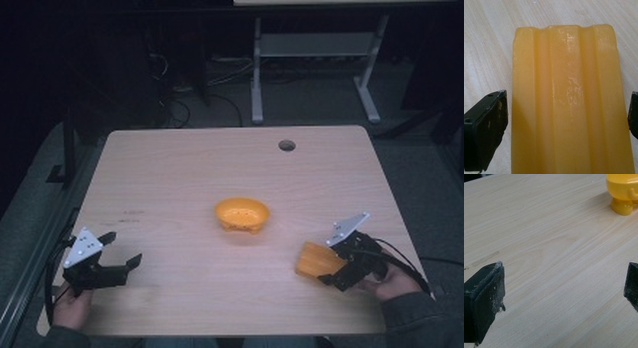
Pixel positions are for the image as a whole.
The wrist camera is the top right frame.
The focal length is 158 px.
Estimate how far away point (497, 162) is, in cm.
12.1
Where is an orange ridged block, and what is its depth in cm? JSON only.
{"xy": [569, 101], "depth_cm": 9.9}
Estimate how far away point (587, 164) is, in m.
0.093
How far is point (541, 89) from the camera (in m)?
0.101
